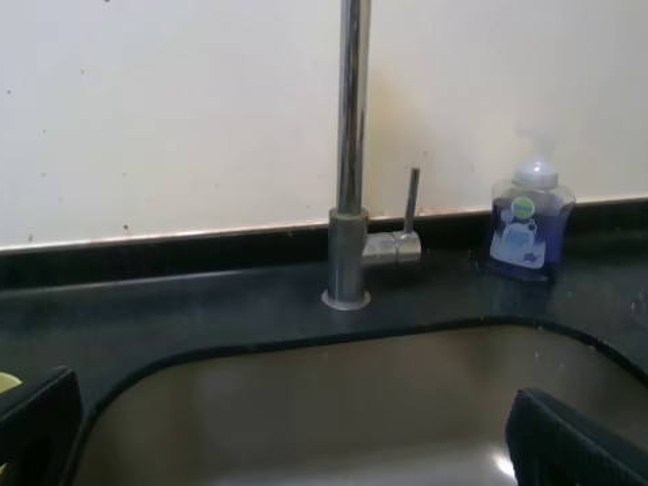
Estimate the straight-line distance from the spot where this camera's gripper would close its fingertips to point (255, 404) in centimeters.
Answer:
27.9

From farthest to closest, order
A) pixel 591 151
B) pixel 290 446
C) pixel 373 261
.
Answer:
1. pixel 591 151
2. pixel 373 261
3. pixel 290 446

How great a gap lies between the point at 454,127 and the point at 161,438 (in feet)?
1.408

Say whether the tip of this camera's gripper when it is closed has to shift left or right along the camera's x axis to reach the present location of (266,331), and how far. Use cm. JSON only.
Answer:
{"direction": "left", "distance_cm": 4.5}

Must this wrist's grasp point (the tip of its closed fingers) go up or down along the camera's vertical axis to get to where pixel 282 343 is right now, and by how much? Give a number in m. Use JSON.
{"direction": "down", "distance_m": 0.049}

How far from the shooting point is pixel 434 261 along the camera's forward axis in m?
0.516

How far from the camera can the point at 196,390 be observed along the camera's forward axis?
1.138 feet

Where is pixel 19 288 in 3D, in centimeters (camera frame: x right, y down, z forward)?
(-33.2, 4.9, 45.7)

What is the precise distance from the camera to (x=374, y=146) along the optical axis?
0.498m

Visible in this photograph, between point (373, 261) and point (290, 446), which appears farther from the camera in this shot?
point (373, 261)

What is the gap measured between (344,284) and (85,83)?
312 mm

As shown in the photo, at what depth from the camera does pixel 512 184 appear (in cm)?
49.3

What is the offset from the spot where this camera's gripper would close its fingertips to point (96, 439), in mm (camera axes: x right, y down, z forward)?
(-144, 95, 183)

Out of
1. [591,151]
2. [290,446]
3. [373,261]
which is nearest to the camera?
[290,446]

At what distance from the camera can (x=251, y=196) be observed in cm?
48.7

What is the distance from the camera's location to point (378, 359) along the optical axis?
378 millimetres

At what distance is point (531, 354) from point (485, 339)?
4.1 cm

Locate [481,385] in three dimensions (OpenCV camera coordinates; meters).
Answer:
(0.138, 0.126, 0.397)

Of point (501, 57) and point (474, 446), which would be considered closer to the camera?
point (474, 446)

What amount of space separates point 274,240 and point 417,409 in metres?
0.228

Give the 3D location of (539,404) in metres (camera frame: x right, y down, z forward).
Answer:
(0.042, 0.032, 0.089)

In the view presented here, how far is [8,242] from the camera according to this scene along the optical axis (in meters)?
0.450

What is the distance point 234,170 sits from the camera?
1.543 ft

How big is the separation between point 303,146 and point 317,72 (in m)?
0.076

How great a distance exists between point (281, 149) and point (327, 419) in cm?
27.3

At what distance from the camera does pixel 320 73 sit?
0.450m

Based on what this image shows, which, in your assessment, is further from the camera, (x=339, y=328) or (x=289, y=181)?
(x=289, y=181)
